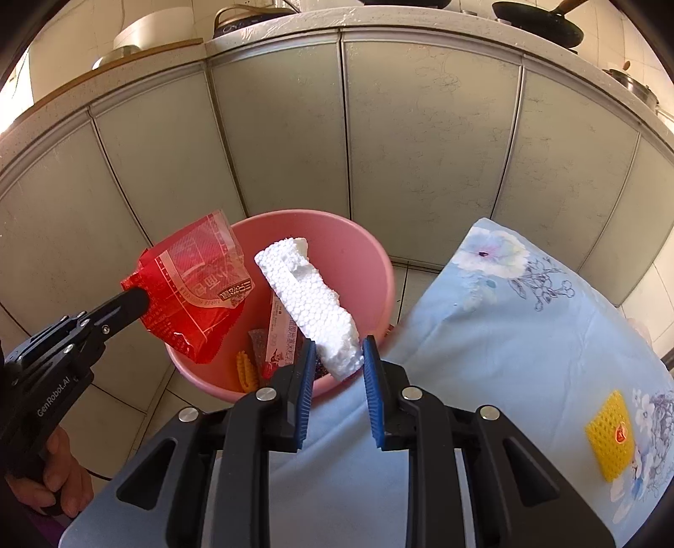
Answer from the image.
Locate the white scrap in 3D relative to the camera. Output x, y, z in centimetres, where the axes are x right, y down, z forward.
[-2.5, 0.0, 15.0]
